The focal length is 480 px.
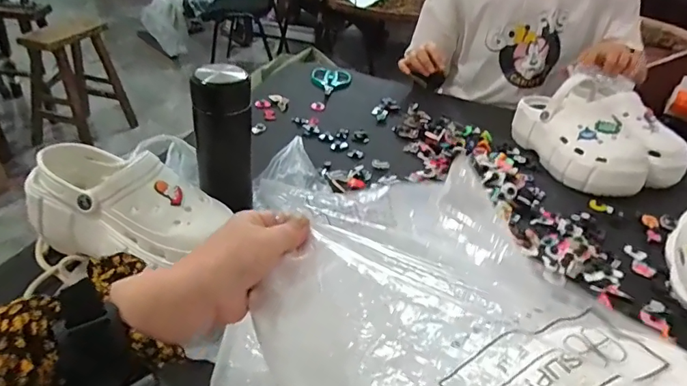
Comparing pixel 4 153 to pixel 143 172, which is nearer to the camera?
pixel 143 172

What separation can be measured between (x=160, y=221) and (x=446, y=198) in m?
0.283

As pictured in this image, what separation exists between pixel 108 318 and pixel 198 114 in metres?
0.263

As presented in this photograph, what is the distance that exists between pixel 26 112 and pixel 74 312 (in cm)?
216.1

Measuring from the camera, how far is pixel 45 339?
0.279 m

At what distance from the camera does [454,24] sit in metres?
1.142

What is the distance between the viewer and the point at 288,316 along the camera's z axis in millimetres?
354

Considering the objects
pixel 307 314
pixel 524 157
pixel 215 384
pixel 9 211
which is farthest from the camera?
pixel 9 211

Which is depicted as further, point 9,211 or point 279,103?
point 9,211

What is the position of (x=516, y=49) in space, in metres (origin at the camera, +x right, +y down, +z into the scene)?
(0.399, -0.331, 1.096)

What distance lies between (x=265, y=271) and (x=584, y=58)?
0.759m

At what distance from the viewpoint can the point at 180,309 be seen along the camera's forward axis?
1.038 ft

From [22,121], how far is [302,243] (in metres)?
2.191

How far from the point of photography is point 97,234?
497mm

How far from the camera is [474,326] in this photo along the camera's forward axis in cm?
28.8

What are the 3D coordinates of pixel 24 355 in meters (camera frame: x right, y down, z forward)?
(-0.179, 0.092, 0.267)

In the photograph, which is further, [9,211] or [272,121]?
[9,211]

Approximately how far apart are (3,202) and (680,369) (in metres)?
2.194

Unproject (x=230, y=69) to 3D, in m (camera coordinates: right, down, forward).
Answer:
(-0.124, -0.136, 0.520)

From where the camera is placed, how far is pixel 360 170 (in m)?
0.723

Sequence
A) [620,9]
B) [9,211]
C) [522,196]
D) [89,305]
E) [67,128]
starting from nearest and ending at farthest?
1. [89,305]
2. [522,196]
3. [620,9]
4. [9,211]
5. [67,128]

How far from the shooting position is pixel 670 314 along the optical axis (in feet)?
1.780

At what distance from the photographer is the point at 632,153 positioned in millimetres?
717
